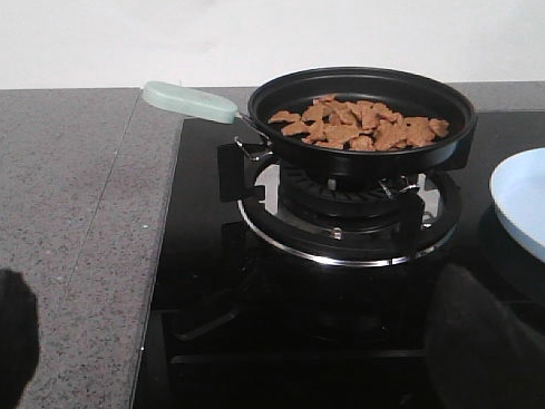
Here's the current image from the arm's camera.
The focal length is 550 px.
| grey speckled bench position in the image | [13, 200] |
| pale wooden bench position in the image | Pale wooden bench not visible |
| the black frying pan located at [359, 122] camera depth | 420mm |
